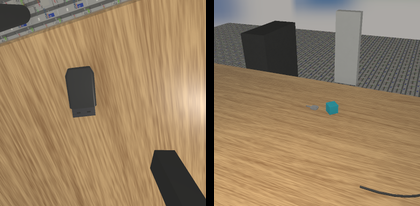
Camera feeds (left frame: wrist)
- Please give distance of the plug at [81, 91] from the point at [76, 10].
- It comes to 90.3 cm.
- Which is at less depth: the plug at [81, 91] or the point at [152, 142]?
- Pretty sure it's the plug at [81, 91].
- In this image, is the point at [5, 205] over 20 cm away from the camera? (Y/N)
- Y
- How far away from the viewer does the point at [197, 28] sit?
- Around 18.2 cm.
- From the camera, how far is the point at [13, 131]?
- Around 20.3 cm.
